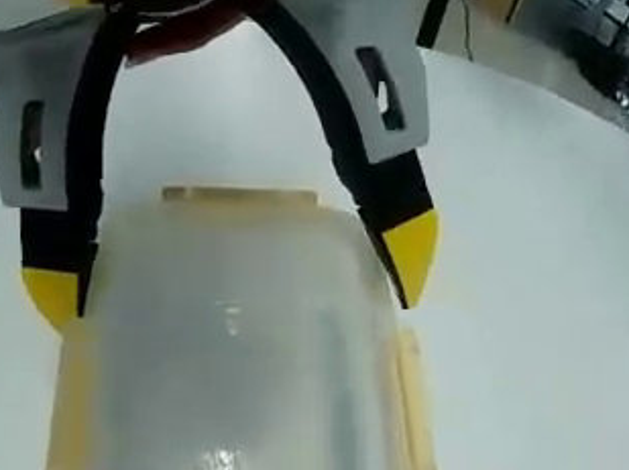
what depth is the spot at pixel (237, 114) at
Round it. About 0.34 m
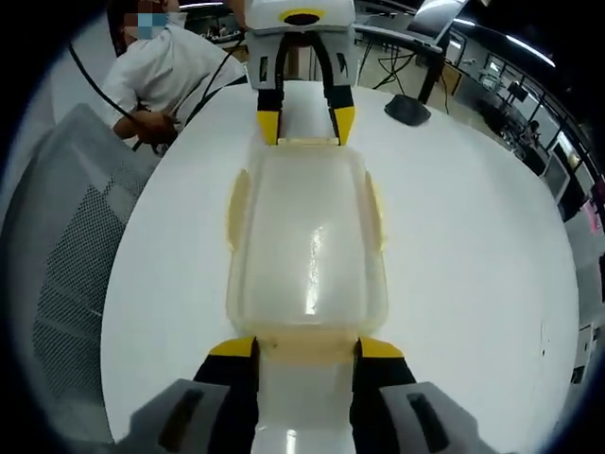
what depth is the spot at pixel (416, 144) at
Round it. About 0.22 m
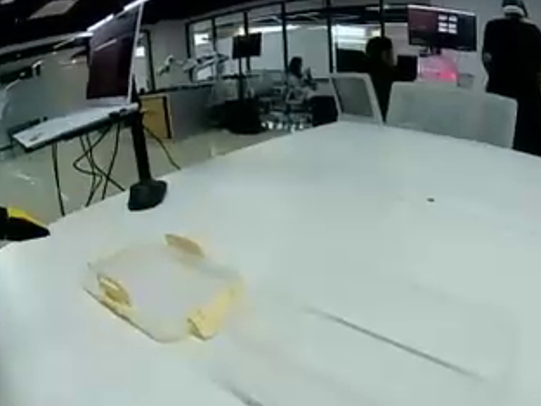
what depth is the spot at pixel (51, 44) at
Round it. About 4.41 m
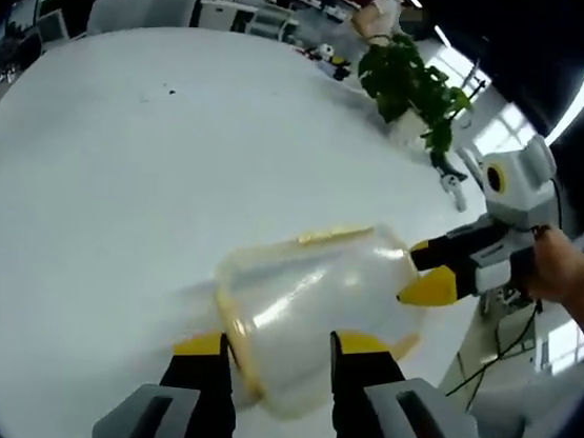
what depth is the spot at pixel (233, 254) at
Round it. About 0.20 m
